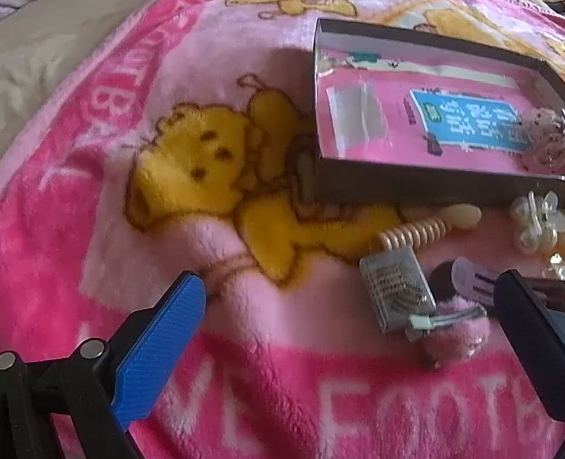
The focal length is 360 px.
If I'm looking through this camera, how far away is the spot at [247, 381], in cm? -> 17.5 cm.
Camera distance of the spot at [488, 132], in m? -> 0.278 m.
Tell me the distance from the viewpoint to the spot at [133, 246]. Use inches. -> 8.6 in.
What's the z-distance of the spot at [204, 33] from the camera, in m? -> 0.373 m.
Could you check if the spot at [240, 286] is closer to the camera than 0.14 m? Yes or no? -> No.
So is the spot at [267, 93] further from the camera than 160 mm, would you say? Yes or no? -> Yes.
